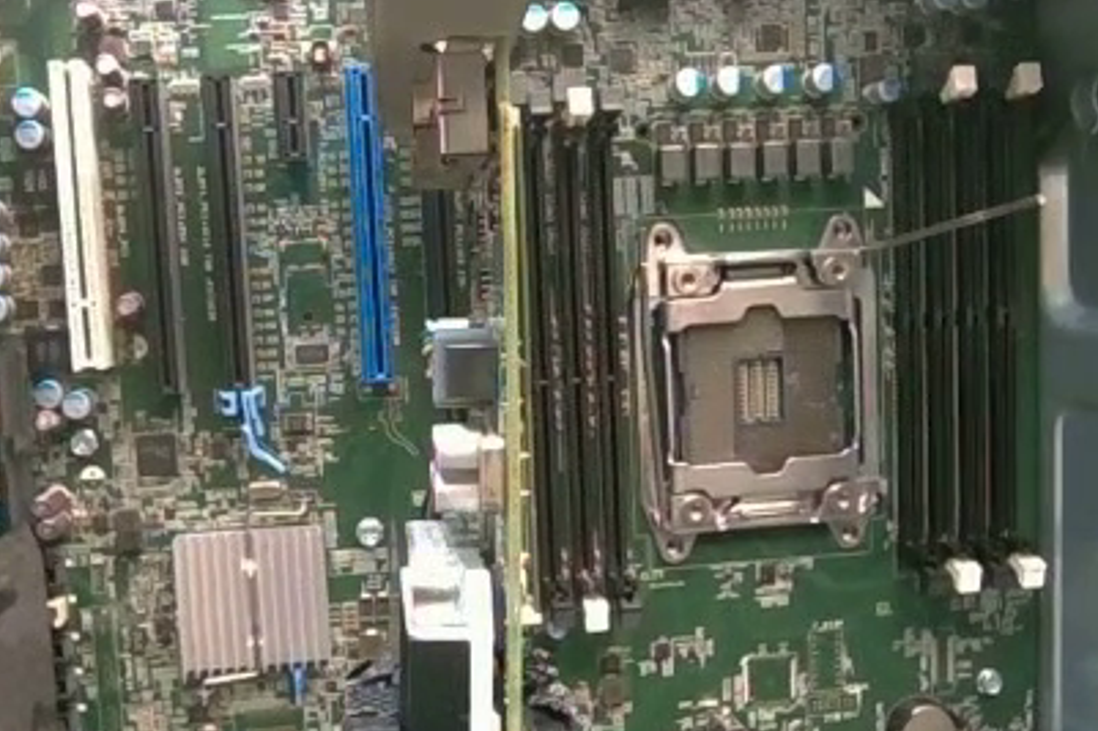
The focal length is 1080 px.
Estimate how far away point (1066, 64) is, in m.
0.31
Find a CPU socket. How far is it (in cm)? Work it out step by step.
Position in the image: (754, 343)
Edge pixels: (752, 254), (765, 528)
Size in pixels = √((765 − 752)² + (528 − 254)²) = 274 px
Actual size ≈ 8.3 cm
Depth = focal length × actual size ÷ size in pixels = 1080 × 8.3 ÷ 274 = 32.7 cm
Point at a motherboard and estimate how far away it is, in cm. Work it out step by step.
Position in the image: (762, 91)
Edge pixels: (24, 346), (1031, 320)
Size in pixels = √((1031 − 24)² + (346 − 320)²) = 1007 px
Actual size ≈ 30.5 cm
Depth = focal length × actual size ÷ size in pixels = 1080 × 30.5 ÷ 1007 = 32.7 cm
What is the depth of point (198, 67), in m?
0.31
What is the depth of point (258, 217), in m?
0.32
